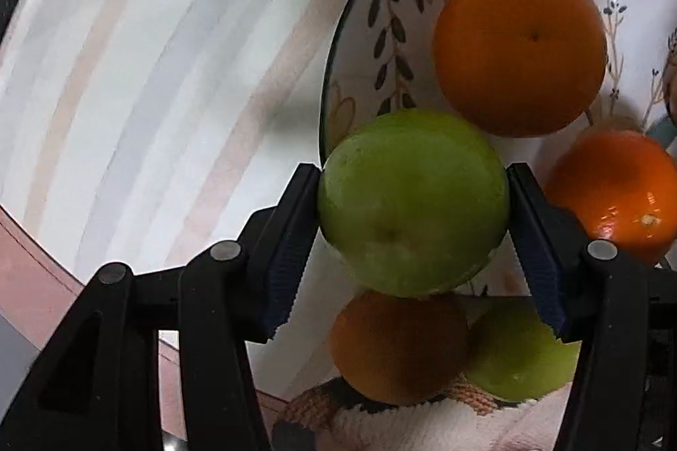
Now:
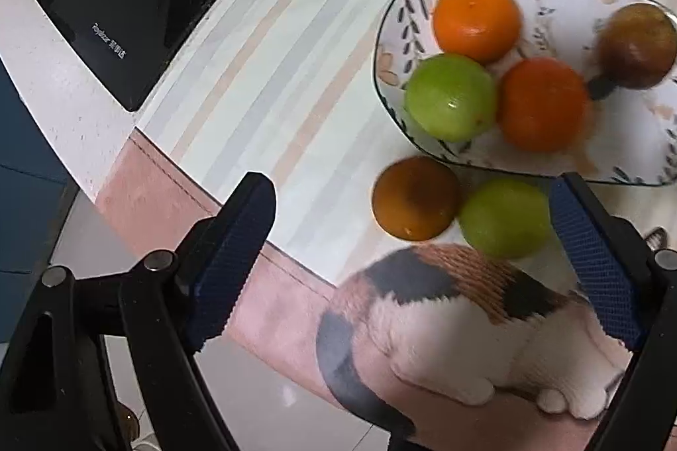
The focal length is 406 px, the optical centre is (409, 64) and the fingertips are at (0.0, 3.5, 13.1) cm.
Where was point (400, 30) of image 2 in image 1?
[371, 42]
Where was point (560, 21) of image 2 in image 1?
[630, 27]
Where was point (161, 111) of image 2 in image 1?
out of view
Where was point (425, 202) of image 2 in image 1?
[426, 361]
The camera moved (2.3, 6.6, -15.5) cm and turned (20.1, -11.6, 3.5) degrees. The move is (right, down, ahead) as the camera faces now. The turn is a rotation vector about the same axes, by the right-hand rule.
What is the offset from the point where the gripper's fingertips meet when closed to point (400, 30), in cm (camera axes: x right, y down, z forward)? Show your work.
Match in image 1: (371, 42)
Lens distortion: small
Without the rotation = (371, 42) rotated by (-20.1, 11.6, -3.5) degrees = (458, 189)
Parallax in y = 189 − 30 = 159 px
Pixels from centre = 189 − 64 = 125 px
Depth = (focal length × move down − pixels from centre × move ahead) / parallax = (406 × 6.6 − 125 × (-15.5)) / 159 = (2679.6 − (-1937.5)) / 159 = 4617.1 / 159 = 29.0 cm
Right of the camera = (x − centre x) × depth / focal length = (400 − 409) × 29.0 / 406 = -0.6 cm
Down from the camera = (y − centre y) × depth / focal length = (30 − 64) × 29.0 / 406 = -2.4 cm
From the fingertips = (right, down, depth) − fingertips = (-0.6, -2.4, 29.0) − (0.0, 3.5, 13.1) = (-0.6, -5.9, 15.9) cm
Between the fingers? no
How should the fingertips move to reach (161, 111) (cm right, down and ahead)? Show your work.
Match in image 1: out of view, so can't triangulate
Estimated depth ≈ 29.2 cm
Right of the camera ≈ -20.7 cm
Down from the camera ≈ 3.9 cm
From the fingertips = (right, down, depth) − fingertips = (-20.7, 3.9, 29.2) − (0.0, 3.5, 13.1) = (-20.7, 0.4, 16.1) cm
Between the fingers? no
